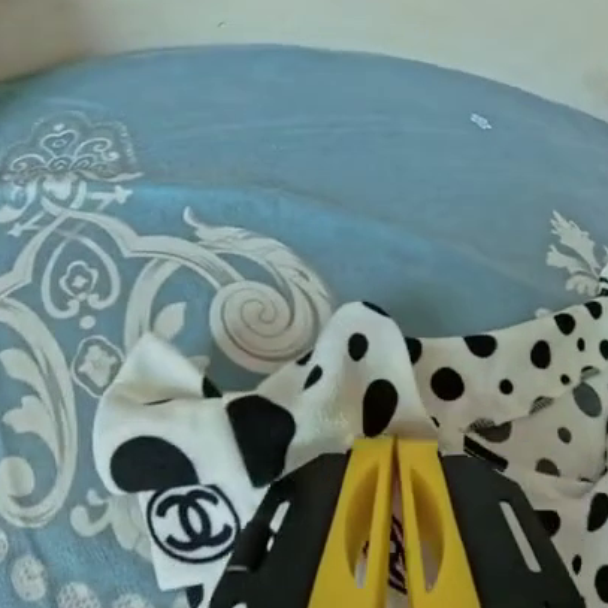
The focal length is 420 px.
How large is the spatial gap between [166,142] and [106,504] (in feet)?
0.82

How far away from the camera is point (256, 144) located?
32.1 centimetres

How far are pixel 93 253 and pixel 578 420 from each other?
1.038 feet

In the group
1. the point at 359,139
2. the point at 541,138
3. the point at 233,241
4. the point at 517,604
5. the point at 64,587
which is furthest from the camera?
the point at 541,138

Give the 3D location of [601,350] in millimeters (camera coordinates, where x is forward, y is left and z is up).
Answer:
(267, -223, -20)

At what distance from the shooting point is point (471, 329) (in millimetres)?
249

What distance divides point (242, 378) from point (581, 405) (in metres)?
0.22

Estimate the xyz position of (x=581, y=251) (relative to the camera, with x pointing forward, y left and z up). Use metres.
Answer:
(0.344, -0.251, 0.067)

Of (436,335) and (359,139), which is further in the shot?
(359,139)

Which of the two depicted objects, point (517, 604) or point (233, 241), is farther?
point (233, 241)

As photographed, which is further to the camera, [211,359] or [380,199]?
[380,199]

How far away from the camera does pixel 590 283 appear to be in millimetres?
318

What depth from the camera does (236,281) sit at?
23.9 cm

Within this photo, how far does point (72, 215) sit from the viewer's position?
25.6 centimetres

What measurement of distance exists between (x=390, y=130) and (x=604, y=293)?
9.23 inches

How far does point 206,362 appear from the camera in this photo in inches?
8.12

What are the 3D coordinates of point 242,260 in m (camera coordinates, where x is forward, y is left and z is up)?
(0.249, 0.035, 0.026)

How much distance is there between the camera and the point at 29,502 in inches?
6.04

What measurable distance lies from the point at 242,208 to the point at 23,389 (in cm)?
16.3

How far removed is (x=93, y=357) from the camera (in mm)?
199

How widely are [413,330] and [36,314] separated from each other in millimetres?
209

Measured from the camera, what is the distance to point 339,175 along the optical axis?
1.031 ft

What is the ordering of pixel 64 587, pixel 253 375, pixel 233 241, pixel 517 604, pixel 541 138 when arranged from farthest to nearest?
pixel 541 138 → pixel 233 241 → pixel 253 375 → pixel 64 587 → pixel 517 604
